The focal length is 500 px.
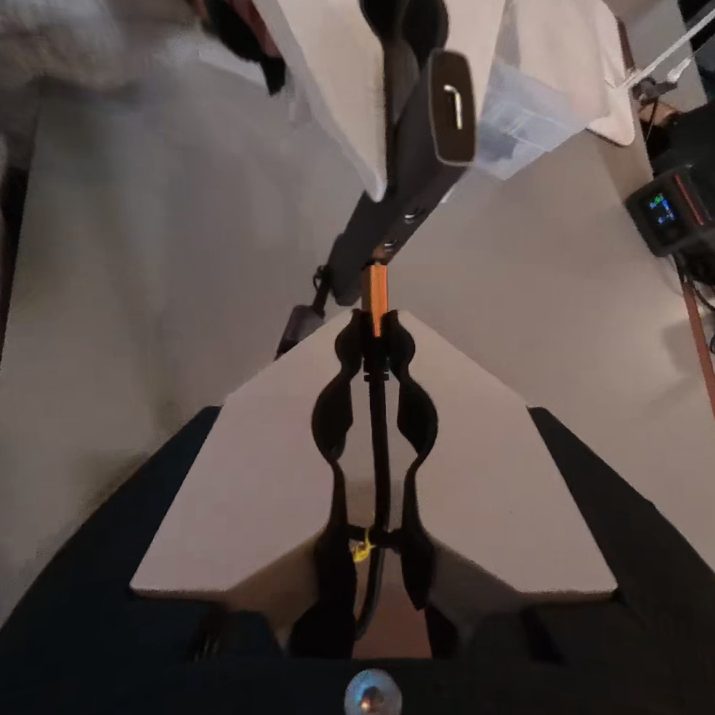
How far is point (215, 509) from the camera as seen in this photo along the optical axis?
76 millimetres

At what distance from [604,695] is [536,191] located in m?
0.471

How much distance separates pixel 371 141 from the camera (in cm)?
10.5

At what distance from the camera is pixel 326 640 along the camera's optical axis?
268mm

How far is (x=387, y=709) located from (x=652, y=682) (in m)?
0.030

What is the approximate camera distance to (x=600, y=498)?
0.076 metres

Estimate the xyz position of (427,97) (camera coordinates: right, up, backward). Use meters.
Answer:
(0.013, 0.047, -0.089)

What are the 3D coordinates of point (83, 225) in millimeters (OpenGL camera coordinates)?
(-148, 72, -276)

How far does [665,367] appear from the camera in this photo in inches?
18.39

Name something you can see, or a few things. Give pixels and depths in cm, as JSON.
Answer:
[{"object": "orange plug", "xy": [376, 301], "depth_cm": 13.3}, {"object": "hub", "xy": [416, 166], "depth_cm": 9.5}]

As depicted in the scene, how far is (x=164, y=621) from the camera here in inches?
2.46

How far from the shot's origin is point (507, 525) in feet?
0.236

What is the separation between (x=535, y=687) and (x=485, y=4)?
0.434ft

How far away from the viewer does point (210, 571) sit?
0.222 feet
